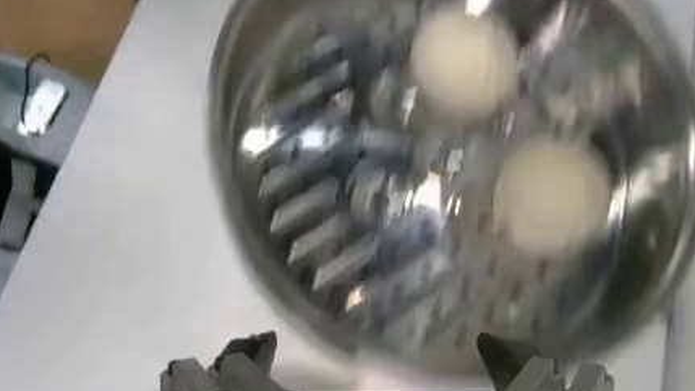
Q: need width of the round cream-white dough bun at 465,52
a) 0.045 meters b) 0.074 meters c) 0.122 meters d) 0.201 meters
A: b
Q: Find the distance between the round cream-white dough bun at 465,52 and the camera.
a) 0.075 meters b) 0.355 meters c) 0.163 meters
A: b
